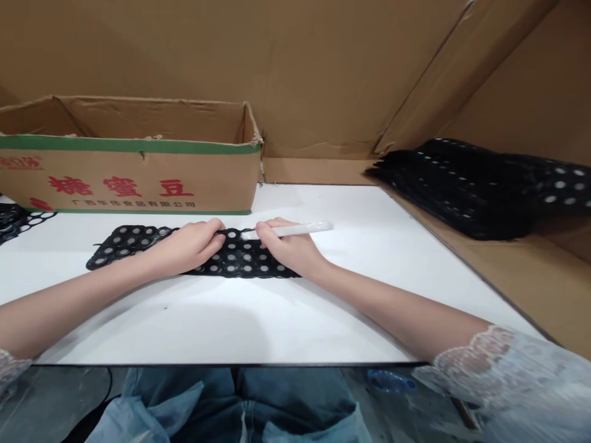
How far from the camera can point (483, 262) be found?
14.17 inches

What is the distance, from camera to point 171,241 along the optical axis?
0.673ft

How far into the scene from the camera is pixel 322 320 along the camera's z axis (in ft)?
0.739

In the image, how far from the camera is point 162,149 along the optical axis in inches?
8.10

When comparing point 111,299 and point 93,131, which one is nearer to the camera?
point 111,299

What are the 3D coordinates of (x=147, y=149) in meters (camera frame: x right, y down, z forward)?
(-0.177, -0.118, 0.202)

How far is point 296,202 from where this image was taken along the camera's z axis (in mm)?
423

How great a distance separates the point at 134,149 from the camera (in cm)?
19.8

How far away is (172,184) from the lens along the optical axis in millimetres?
250

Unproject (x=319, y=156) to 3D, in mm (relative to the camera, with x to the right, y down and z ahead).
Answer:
(62, -247, 604)

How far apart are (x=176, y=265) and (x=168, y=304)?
2.46 inches

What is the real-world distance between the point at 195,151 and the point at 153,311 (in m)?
0.254

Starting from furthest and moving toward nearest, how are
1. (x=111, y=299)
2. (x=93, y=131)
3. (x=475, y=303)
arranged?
(x=93, y=131)
(x=475, y=303)
(x=111, y=299)

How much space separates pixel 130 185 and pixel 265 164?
36.3 cm

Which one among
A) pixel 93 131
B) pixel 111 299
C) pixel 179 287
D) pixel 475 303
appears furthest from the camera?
pixel 93 131

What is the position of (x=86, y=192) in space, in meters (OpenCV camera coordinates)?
(-0.321, -0.062, 0.230)

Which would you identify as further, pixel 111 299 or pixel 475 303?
pixel 475 303

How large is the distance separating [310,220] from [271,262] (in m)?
0.152

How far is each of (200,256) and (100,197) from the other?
227 mm

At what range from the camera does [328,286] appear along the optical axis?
0.761ft

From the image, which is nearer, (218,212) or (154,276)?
(154,276)

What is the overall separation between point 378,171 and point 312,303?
0.467 m

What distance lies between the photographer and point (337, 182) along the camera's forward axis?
1.685 feet
